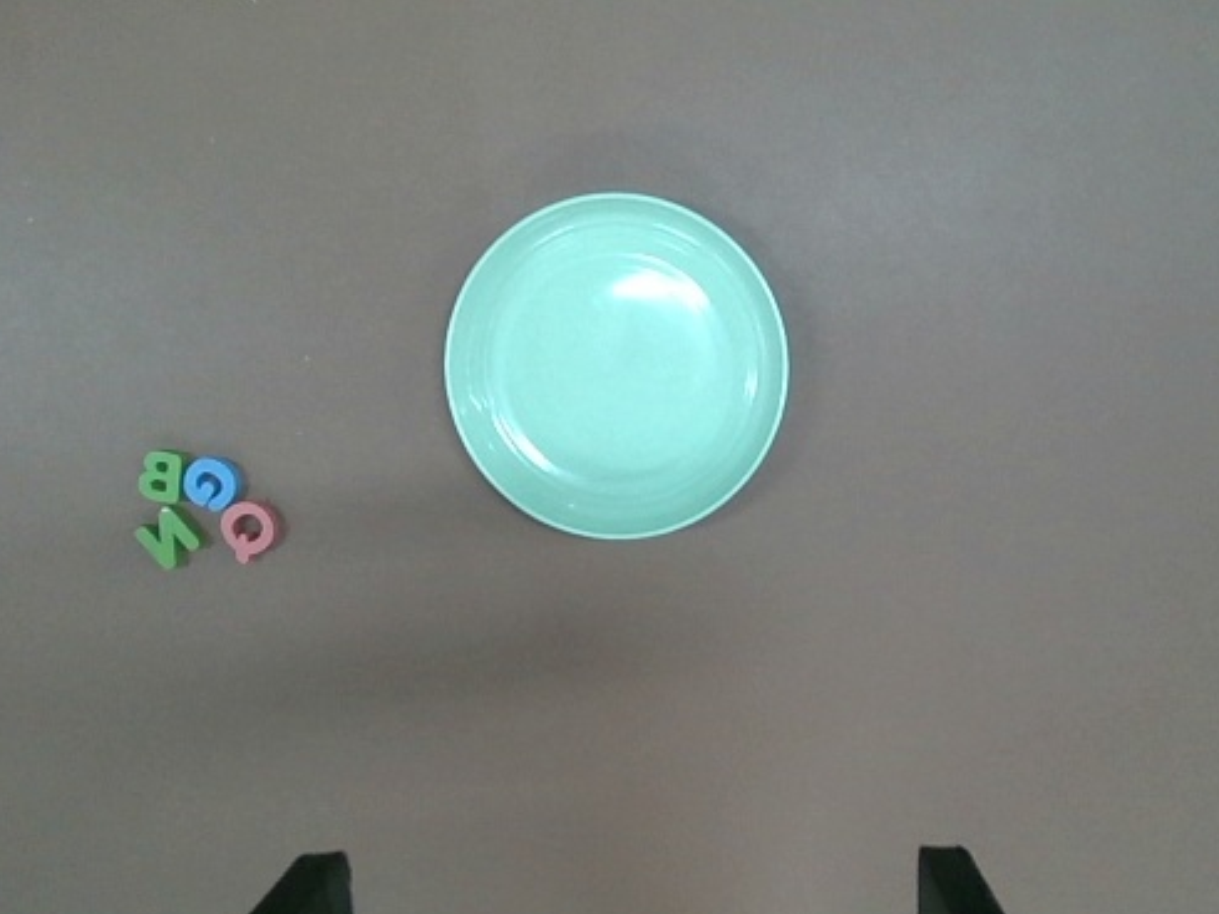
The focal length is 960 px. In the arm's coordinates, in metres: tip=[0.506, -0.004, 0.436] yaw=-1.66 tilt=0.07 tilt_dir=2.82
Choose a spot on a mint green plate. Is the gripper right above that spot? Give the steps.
Mint green plate: pixel (619, 339)
Going straight down, the gripper lands at: (684, 490)
Error right in the picture ~ -0.037 m
Error up in the picture ~ 0.090 m
Picture right, in the arm's axes = (cos(yaw), sin(yaw)) = (cos(-1.66), sin(-1.66)) = (-0.089, -0.996)
Picture up, in the arm's axes = (-sin(yaw), cos(yaw)) = (0.996, -0.089)
Move = error right * picture right + error up * picture up = -0.037 * (-0.089, -0.996) + 0.090 * (0.996, -0.089) = (0.093, 0.029) m
Target = tip + move = (0.506, -0.004) + (0.093, 0.029) = (0.599, 0.025) m
Distance to move = sqrt(0.093**2 + 0.029**2) = 0.097 m
Lined up (within 0.02 m)? 0.097 >= 0.02, so no
